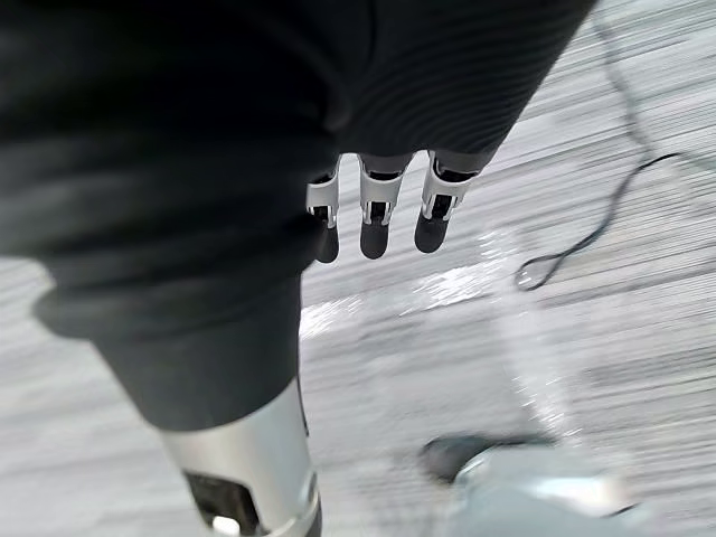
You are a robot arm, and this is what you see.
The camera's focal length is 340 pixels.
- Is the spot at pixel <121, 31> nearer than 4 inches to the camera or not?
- Yes.
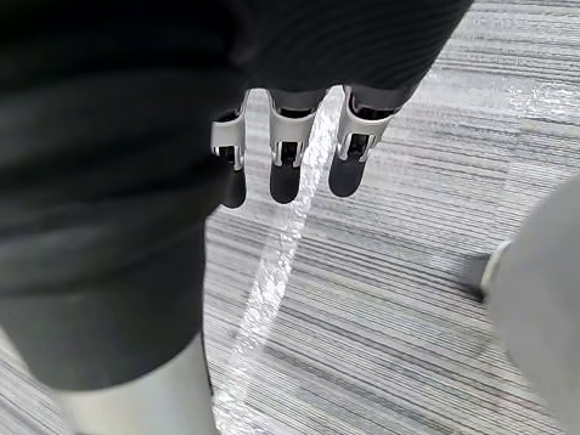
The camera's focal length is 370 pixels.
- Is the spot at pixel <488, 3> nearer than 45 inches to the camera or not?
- Yes.
